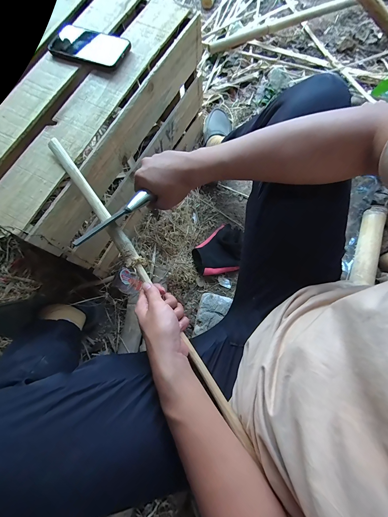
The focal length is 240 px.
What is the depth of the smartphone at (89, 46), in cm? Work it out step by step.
Edge pixels: (53, 38), (124, 56)
Physical size parallel to the image plane ≈ 14.7 cm
Size in the image = √((124 − 53)² + (56 − 38)²) = 73 px
Depth = focal length × physical size / size in the image = 240 × 14.7 / 73 = 48.3 cm
